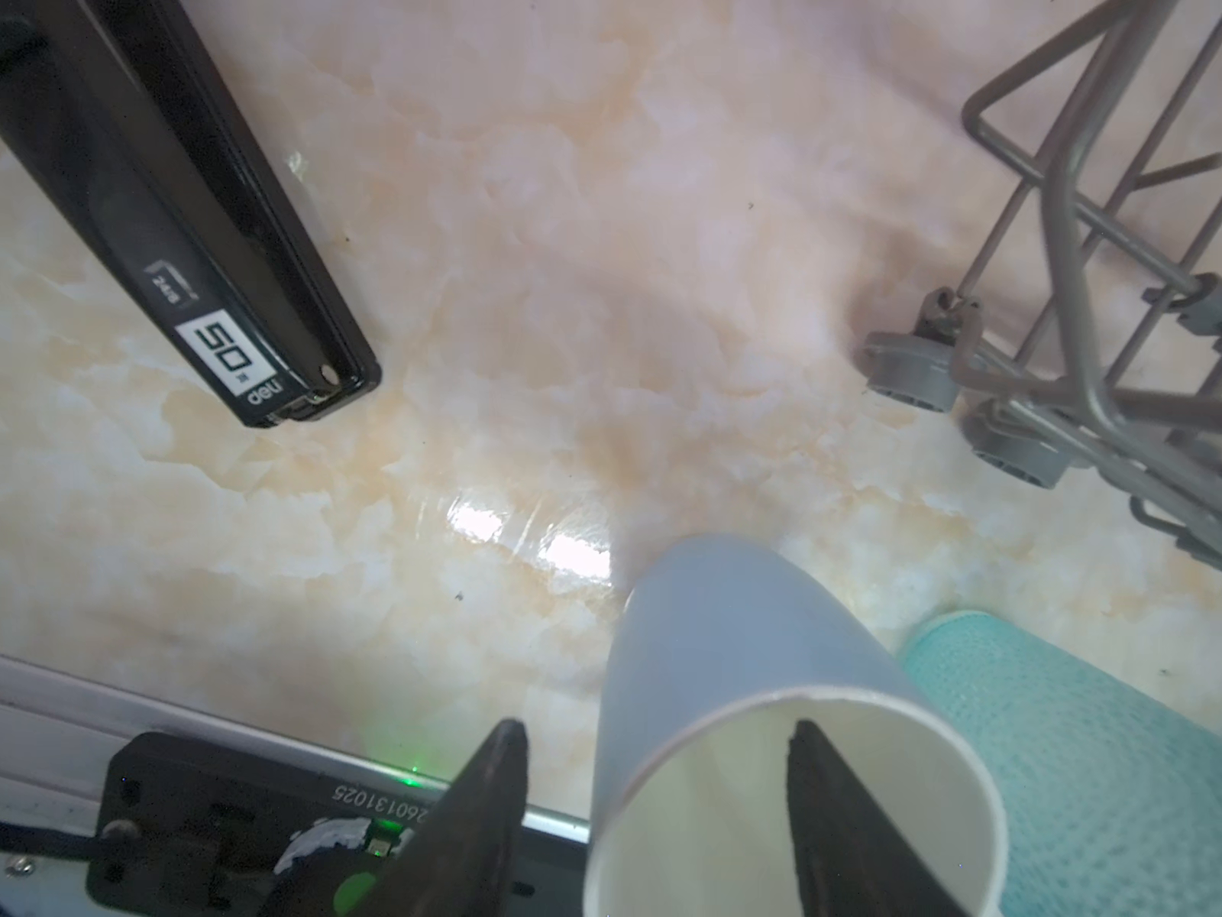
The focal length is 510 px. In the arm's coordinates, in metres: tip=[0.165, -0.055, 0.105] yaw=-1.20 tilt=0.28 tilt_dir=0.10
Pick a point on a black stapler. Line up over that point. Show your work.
Black stapler: at (176, 199)
Going straight down, the gripper lands at: (627, 550)
Offset right in the picture ≈ -0.107 m
Offset up in the picture ≈ 0.102 m
Picture right, in the arm's axes = (cos(yaw), sin(yaw)) = (cos(-1.20), sin(-1.20)) = (0.362, -0.932)
Picture up, in the arm's axes = (-sin(yaw), cos(yaw)) = (0.932, 0.362)
Move = offset right · picture right + offset up · picture up = -0.107 · (0.362, -0.932) + 0.102 · (0.932, 0.362) = (0.056, 0.137) m
Goal = tip + move = (0.165, -0.055) + (0.056, 0.137) = (0.221, 0.082) m
Distance to move = √(0.056² + 0.137²) = 0.148 m
Already lined up (within 0.02 m)? 0.148 ≥ 0.02, so no
